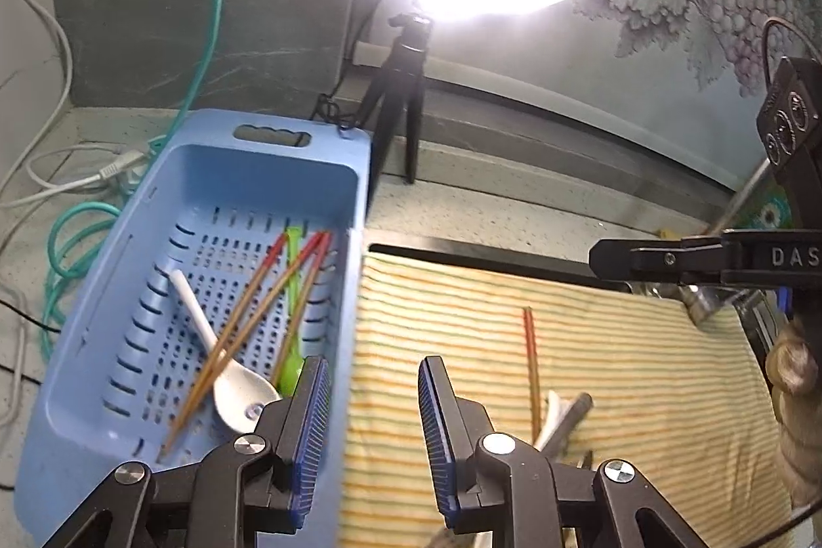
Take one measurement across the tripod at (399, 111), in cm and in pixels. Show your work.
Actual size ~ 6.2 cm
Edges: (358, 107), (422, 114)
Apparent size = sqrt((422 - 358)**2 + (114 - 107)**2) = 64 px
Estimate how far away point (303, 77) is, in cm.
39.4
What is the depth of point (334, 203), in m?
0.363
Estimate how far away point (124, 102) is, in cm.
40.3
